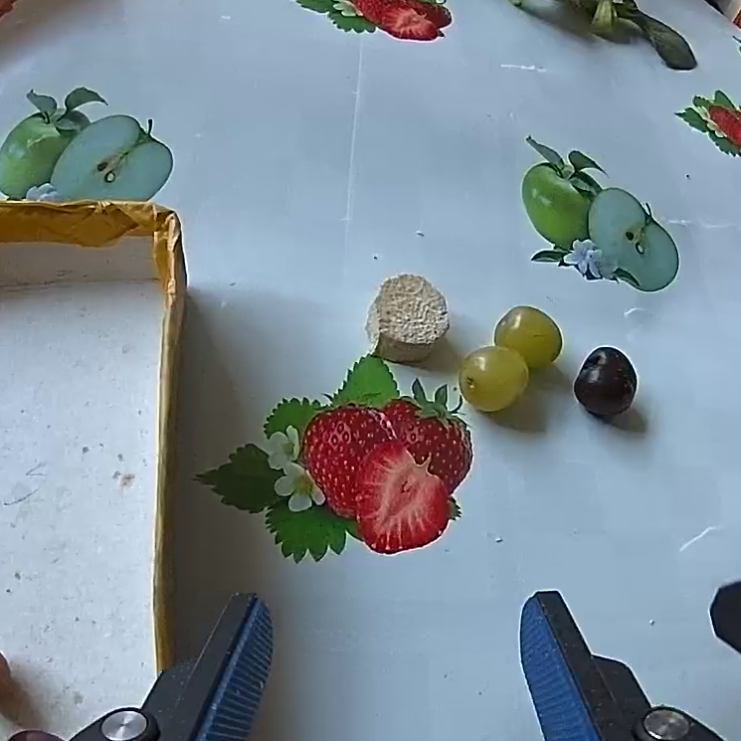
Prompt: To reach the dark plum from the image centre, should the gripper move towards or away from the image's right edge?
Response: towards

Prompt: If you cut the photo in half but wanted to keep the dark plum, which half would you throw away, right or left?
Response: left

